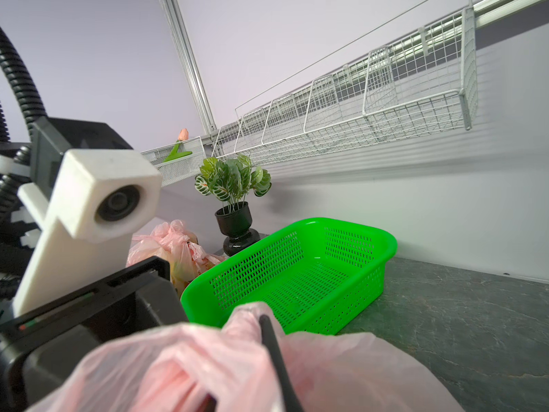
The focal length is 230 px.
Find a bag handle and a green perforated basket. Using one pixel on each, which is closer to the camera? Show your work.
Bag handle: pixel (204, 364), depth ≈ 6.7 cm
Green perforated basket: pixel (311, 270), depth ≈ 54.7 cm
Depths: 6.7 < 54.7
Closer: bag handle
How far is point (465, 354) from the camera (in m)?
0.293
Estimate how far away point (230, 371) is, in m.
0.066
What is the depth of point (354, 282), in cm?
33.5
